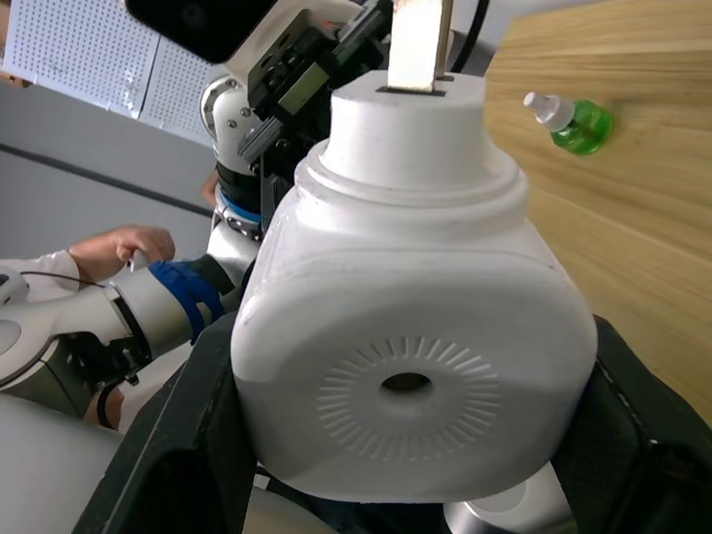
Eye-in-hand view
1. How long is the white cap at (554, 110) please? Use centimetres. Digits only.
4.6
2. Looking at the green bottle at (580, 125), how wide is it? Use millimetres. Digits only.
38
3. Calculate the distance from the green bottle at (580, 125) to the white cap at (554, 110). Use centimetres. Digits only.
2.9
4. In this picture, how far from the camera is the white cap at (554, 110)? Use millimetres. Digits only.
371
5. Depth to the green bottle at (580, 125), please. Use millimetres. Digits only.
379
